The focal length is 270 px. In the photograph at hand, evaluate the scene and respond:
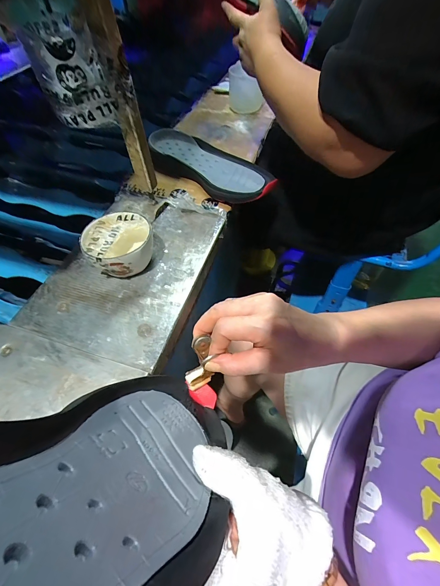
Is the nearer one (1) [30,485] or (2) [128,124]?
(1) [30,485]

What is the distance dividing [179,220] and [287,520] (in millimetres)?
475

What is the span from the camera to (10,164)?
2.653ft

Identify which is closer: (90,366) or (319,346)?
(319,346)

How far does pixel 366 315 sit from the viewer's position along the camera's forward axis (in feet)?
0.96

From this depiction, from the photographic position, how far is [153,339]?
38.4 cm

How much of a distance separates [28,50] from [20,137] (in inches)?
26.10

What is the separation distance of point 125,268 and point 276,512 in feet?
1.15

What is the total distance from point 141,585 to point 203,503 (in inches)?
3.01

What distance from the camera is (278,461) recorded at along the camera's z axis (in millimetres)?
871

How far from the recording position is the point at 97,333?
392mm

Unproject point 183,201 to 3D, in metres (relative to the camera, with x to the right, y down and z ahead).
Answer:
(-0.072, -0.179, 0.535)

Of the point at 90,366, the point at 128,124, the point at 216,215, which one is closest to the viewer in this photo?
the point at 90,366

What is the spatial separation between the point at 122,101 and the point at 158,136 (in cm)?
27.4

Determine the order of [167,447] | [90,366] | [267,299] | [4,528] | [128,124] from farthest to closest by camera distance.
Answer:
[128,124] > [90,366] > [267,299] > [167,447] > [4,528]

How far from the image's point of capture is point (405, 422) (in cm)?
23.5

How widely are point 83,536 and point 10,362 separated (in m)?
0.36

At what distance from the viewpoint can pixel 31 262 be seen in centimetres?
55.3

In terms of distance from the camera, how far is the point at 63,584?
0.09 meters

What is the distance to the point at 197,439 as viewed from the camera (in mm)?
229

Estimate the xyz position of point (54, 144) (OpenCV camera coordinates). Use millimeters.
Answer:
(-519, -467, 857)

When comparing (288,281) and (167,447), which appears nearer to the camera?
(167,447)

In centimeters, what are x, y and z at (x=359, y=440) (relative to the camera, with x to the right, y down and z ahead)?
(16.2, 17.2, 31.9)
